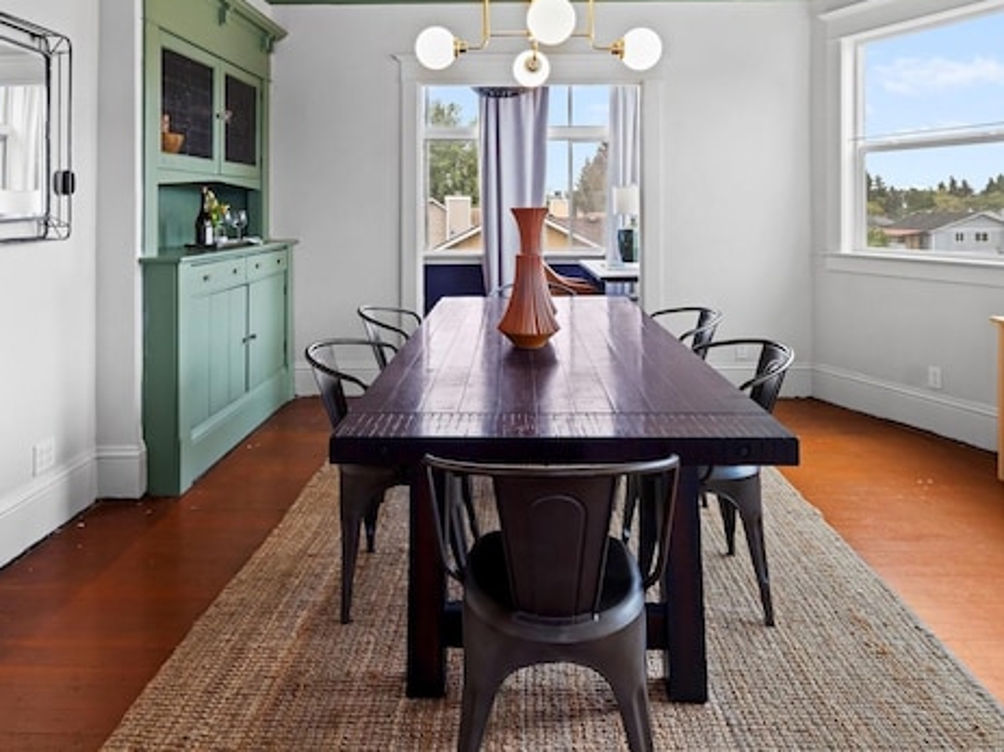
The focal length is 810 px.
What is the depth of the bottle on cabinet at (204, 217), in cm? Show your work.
Edge pixels: (202, 186), (206, 247)
True size ~ 31.7 cm
Size in the image = sqrt((206 - 202)**2 + (247 - 186)**2) = 61 px
Distance from the camera = focal length * true size / size in the image = 810 * 31.7 / 61 = 420.9 cm
